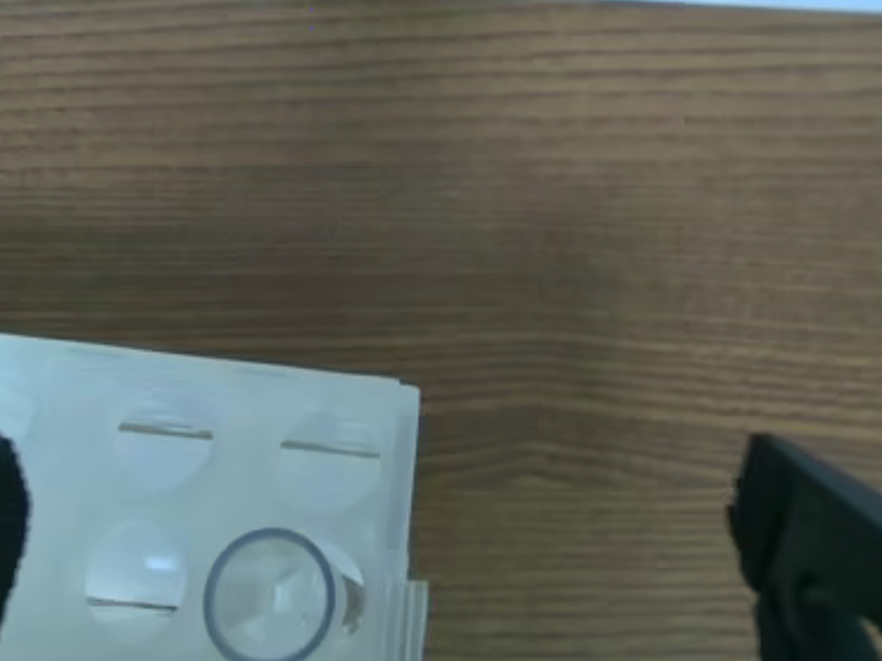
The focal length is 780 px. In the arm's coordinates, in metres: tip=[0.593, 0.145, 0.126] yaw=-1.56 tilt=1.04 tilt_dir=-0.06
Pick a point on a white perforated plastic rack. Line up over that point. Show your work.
White perforated plastic rack: pixel (219, 471)
Where the gripper would land: (367, 513)
Error right in the picture ≈ -0.027 m
Error up in the picture ≈ 0.006 m
Picture right, in the arm's axes = (cos(yaw), sin(yaw)) = (cos(-1.56), sin(-1.56)) = (0.011, -1.000)
Picture up, in the arm's axes = (-sin(yaw), cos(yaw)) = (1.000, 0.011)
Move = error right * picture right + error up * picture up = -0.027 * (0.011, -1.000) + 0.006 * (1.000, 0.011) = (0.006, 0.027) m
Goal = tip + move = (0.593, 0.145) + (0.006, 0.027) = (0.599, 0.172) m
Distance to move = sqrt(0.006^2 + 0.027^2) = 0.028 m
Lined up before moving (within 0.02 m)? 0.028 >= 0.02, so no
